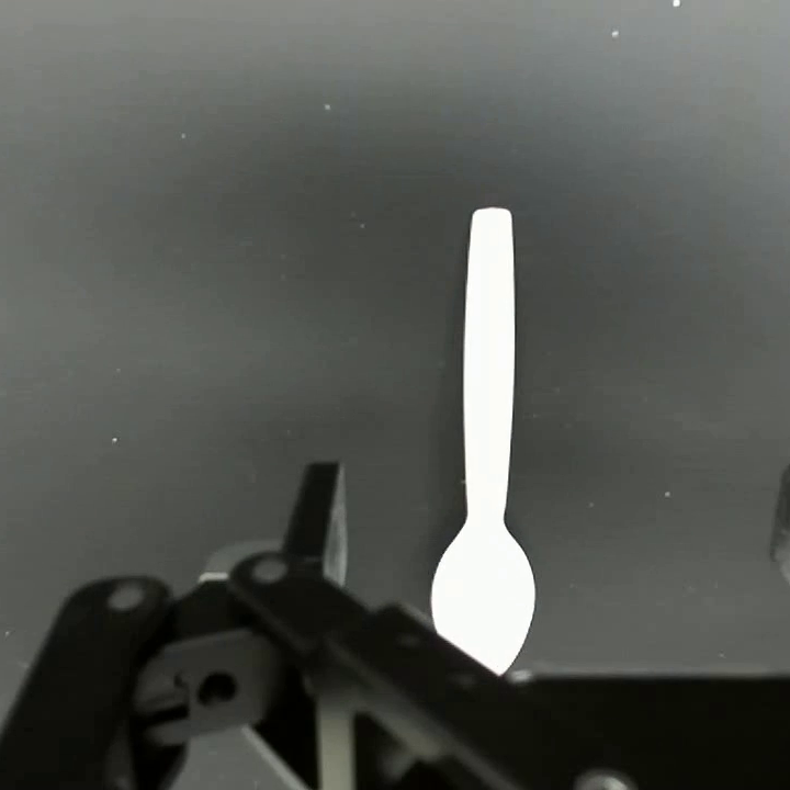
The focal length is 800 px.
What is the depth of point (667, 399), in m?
0.232
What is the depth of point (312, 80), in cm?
19.4
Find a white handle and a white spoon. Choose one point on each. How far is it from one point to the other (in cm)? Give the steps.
White handle: at (491, 232), depth ≈ 21.0 cm
White spoon: at (481, 590), depth ≈ 25.5 cm
Gap in the image plane ≈ 10.4 cm
Depth gap = 25.5 - 21.0 = 4.5 cm
Total distance = √(gap in the image plane² + depth gap²) = √(10.4² + 4.5²) = 11.3 cm
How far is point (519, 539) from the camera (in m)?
0.251
